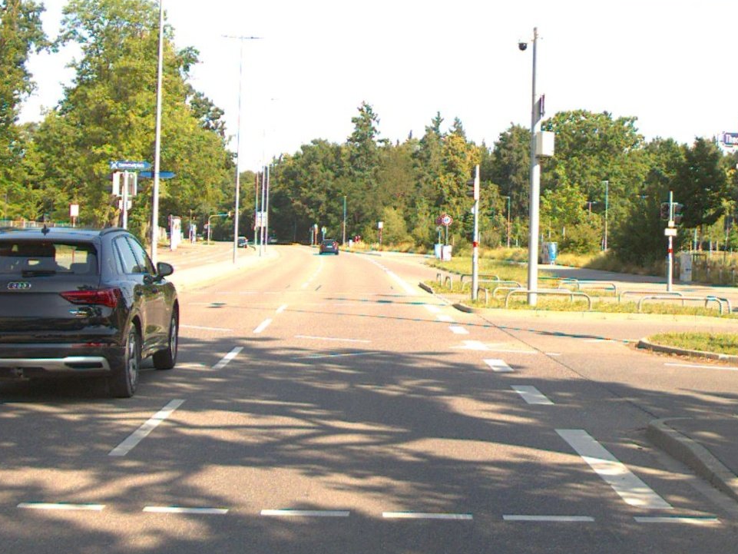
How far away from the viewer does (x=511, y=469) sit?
843cm

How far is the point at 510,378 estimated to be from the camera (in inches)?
547

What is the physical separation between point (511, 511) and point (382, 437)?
8.83ft

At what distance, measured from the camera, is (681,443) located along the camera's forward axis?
9.26 meters

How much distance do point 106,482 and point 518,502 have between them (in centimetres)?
252

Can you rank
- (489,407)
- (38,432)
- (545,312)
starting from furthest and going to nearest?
(545,312), (489,407), (38,432)

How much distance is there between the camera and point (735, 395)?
12.9 m

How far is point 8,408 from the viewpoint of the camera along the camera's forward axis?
11036 millimetres

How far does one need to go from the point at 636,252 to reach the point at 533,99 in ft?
117

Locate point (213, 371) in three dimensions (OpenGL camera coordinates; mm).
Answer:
(-1781, -1024, -14277)

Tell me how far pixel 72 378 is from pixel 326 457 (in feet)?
9.68

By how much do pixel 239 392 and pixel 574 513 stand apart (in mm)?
5741

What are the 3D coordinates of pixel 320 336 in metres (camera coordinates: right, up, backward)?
(-0.76, -0.89, -19.78)

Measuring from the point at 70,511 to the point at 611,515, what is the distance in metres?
3.02

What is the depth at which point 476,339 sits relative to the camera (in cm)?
1933

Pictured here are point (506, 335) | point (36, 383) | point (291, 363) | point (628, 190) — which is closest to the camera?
point (36, 383)

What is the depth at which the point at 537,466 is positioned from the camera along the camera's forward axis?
8.64 m

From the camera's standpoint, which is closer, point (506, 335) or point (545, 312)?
point (506, 335)

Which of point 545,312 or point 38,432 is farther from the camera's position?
point 545,312

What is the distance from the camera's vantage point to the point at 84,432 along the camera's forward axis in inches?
386

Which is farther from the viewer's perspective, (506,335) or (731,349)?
(506,335)

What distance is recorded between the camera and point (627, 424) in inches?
420

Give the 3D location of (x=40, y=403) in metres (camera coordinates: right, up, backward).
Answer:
(-3.02, -1.10, -11.51)
